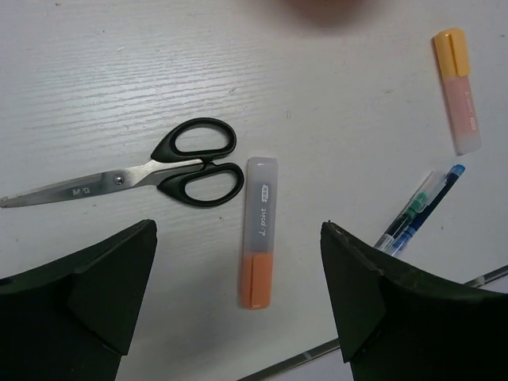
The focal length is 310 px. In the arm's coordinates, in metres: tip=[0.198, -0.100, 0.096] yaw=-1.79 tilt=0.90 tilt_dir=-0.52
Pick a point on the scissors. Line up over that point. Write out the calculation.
Scissors: at (171, 168)
Going straight down, the gripper lands at: (200, 211)
Error right in the picture ≈ -0.021 m
Error up in the picture ≈ 0.032 m
Picture right, in the arm's axes = (cos(yaw), sin(yaw)) = (cos(-1.79), sin(-1.79)) = (-0.217, -0.976)
Picture up, in the arm's axes = (-sin(yaw), cos(yaw)) = (0.976, -0.217)
Move = error right × picture right + error up × picture up = -0.021 × (-0.217, -0.976) + 0.032 × (0.976, -0.217) = (0.036, 0.014) m
Goal = tip + move = (0.198, -0.100) + (0.036, 0.014) = (0.234, -0.086) m
Length of the move = √(0.036² + 0.014²) = 0.039 m
Lined up before moving (within 0.02 m)? 0.039 ≥ 0.02, so no
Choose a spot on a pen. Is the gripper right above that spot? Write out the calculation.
Pen: at (456, 172)
Going straight down, the gripper lands at: (200, 211)
Error right in the picture ≈ 0.252 m
Error up in the picture ≈ 0.033 m
Picture right, in the arm's axes = (cos(yaw), sin(yaw)) = (cos(-1.79), sin(-1.79)) = (-0.217, -0.976)
Picture up, in the arm's axes = (-sin(yaw), cos(yaw)) = (0.976, -0.217)
Move = error right × picture right + error up × picture up = 0.252 × (-0.217, -0.976) + 0.033 × (0.976, -0.217) = (-0.022, -0.253) m
Goal = tip + move = (0.198, -0.100) + (-0.022, -0.253) = (0.176, -0.353) m
Length of the move = √((-0.022)² + (-0.253)²) = 0.254 m
Lined up (within 0.02 m)? 0.254 ≥ 0.02, so no
